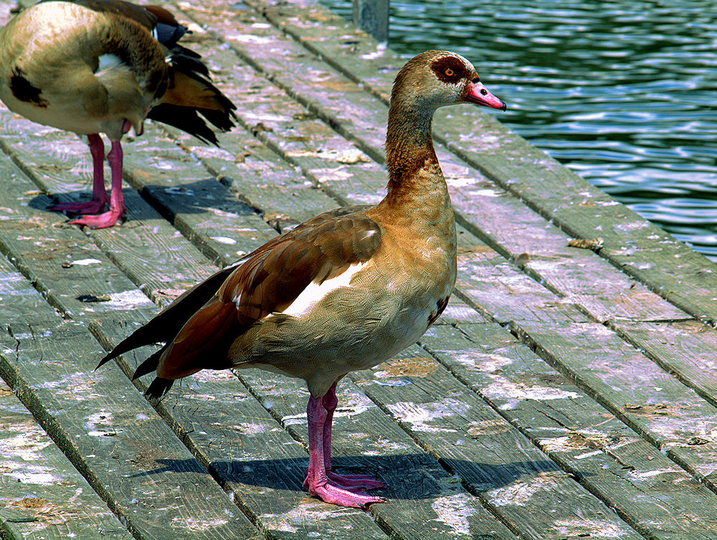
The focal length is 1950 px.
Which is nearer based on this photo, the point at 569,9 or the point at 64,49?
the point at 64,49

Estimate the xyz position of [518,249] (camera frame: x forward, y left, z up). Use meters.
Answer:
(10.30, -0.85, 0.11)

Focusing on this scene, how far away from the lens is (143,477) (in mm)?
6598

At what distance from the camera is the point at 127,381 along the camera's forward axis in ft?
25.6

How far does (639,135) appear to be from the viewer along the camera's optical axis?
58.9 ft

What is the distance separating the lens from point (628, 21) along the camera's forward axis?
23.8 meters

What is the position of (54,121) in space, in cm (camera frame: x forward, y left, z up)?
(1099, 171, 84)

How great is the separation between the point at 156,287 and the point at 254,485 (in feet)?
9.40

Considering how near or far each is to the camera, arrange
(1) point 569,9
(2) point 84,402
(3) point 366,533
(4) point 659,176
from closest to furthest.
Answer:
(3) point 366,533 → (2) point 84,402 → (4) point 659,176 → (1) point 569,9

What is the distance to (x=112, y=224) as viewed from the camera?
1066 centimetres

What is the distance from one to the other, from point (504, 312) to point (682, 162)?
26.5ft

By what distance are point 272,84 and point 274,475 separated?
8475mm

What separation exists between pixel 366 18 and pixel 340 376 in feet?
37.7

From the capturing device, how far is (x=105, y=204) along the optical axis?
11.3 metres

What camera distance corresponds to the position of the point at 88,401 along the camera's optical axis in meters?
7.44

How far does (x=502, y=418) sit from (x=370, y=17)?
35.1 ft

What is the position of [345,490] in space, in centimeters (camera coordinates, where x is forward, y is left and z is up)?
(654, 4, -74)

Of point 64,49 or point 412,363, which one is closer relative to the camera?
point 412,363

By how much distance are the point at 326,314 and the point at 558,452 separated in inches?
48.4

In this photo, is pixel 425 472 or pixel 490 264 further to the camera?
pixel 490 264

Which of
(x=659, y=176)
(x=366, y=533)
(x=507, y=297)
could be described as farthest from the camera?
(x=659, y=176)

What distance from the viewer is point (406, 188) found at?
6.87 meters

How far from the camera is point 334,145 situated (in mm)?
12922
